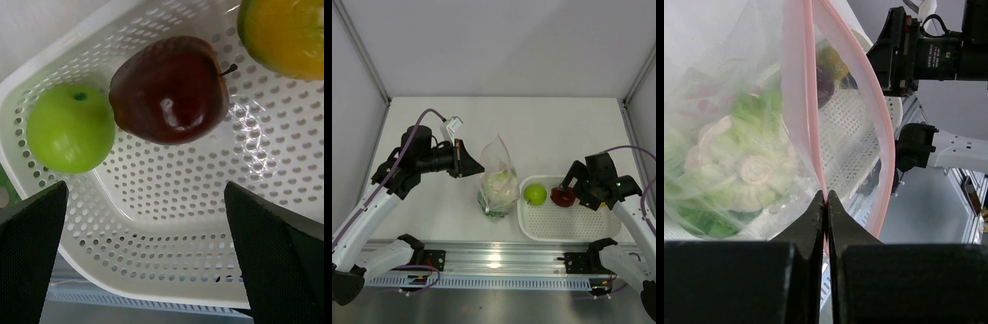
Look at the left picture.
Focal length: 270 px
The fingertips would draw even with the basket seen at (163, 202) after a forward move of 7.5 cm.
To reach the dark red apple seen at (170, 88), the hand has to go right.
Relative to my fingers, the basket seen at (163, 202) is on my right.
